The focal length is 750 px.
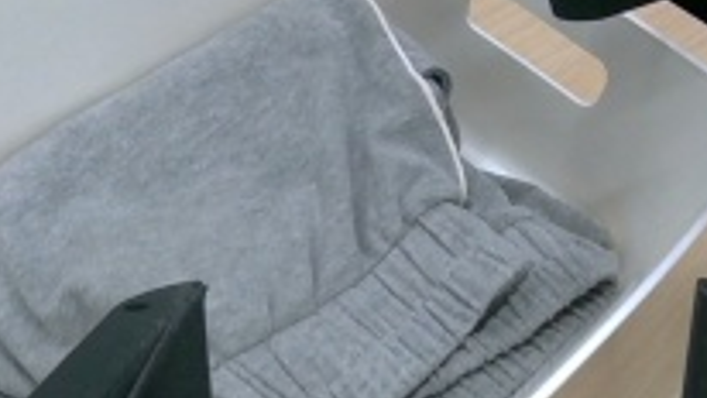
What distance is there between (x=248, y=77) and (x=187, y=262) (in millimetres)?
94

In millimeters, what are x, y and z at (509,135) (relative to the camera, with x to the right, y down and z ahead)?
(71, -28, 338)

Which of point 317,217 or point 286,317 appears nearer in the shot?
point 286,317

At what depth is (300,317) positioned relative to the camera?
238mm

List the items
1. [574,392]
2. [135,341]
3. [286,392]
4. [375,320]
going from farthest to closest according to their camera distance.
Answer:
[574,392] > [375,320] > [286,392] > [135,341]

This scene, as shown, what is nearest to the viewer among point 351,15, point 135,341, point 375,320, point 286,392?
point 135,341

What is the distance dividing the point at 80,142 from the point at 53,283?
57 mm

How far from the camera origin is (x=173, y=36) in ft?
0.996

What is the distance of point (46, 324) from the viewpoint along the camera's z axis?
23.6cm

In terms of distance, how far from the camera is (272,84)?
0.997 feet

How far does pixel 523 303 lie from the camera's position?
252 millimetres

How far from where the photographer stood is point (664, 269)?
0.639 feet

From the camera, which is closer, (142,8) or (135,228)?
(135,228)

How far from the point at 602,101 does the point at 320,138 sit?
113 mm

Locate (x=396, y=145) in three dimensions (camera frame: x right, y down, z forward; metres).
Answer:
(0.017, -0.020, 0.287)

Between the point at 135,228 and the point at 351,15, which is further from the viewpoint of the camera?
the point at 351,15

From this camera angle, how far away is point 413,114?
29.0 cm

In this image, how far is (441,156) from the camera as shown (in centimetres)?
28.5

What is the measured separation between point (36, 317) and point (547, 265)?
0.171m

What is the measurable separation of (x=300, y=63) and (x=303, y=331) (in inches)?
4.67

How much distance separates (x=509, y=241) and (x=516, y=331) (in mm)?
34

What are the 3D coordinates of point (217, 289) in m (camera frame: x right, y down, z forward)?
(-0.041, 0.028, 0.227)

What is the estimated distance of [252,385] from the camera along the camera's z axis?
21.0 cm
